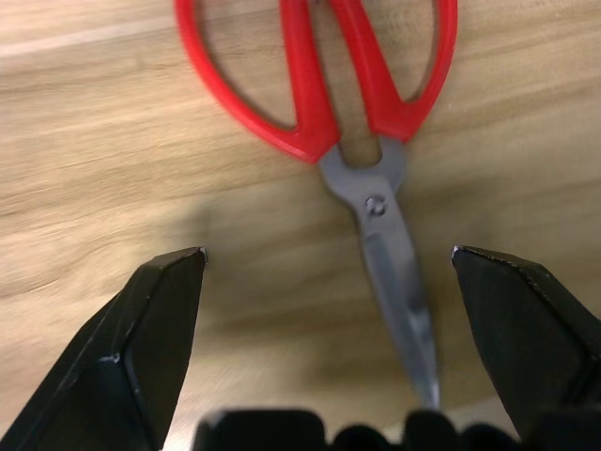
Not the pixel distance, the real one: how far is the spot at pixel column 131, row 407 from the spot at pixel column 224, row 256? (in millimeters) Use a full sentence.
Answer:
In the real scene, the spot at pixel column 131, row 407 and the spot at pixel column 224, row 256 are separated by 52 mm, point to point.
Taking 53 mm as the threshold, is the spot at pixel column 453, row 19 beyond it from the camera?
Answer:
Yep
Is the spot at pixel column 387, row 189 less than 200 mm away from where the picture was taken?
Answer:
Yep
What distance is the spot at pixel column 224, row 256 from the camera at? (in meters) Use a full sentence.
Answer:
Relative to the camera, the spot at pixel column 224, row 256 sits at a depth of 0.111 m.
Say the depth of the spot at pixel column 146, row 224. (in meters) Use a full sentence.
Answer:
The camera is separated from the spot at pixel column 146, row 224 by 0.112 m.
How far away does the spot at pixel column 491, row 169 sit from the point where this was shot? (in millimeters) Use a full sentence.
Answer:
The camera sees the spot at pixel column 491, row 169 at a depth of 118 mm.
